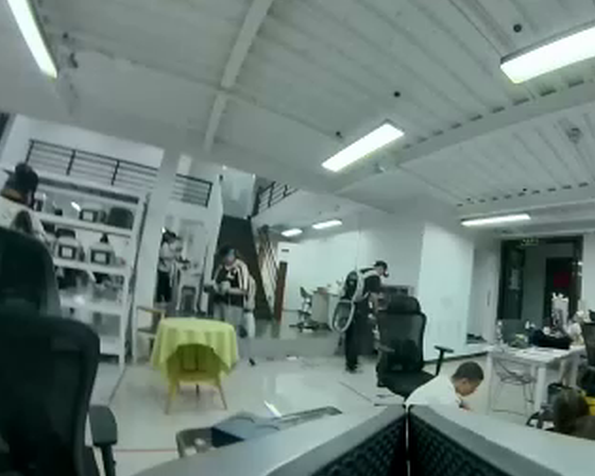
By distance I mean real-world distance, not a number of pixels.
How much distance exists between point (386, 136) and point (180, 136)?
2.86 meters

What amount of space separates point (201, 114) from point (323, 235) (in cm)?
353.5

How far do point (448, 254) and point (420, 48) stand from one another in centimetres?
359.0

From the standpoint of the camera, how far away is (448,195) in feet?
13.70

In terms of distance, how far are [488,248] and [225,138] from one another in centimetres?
489.1

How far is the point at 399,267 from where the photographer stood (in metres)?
4.54

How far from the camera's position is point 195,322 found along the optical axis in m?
2.50

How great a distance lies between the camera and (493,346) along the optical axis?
6.372ft

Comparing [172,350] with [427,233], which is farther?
[427,233]

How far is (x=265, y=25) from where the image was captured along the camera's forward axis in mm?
1963

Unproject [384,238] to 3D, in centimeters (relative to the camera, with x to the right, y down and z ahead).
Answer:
(152.8, 0.4, 499.9)

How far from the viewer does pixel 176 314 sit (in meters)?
5.70

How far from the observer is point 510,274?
4145 mm

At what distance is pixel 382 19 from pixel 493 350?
8.853 feet

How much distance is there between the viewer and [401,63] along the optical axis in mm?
1937

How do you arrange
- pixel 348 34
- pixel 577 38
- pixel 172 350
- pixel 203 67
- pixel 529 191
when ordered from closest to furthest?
pixel 577 38 < pixel 348 34 < pixel 172 350 < pixel 203 67 < pixel 529 191

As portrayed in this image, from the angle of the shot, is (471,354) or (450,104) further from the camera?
(471,354)

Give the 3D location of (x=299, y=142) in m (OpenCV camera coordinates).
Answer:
(-0.015, -1.214, 3.722)

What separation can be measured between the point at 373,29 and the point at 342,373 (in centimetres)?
370.5

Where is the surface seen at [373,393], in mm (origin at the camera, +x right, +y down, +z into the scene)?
(732, 1730, 2826)

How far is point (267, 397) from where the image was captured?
105.56 inches

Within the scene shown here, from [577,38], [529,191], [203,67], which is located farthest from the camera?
[529,191]

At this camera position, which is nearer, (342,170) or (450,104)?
(450,104)
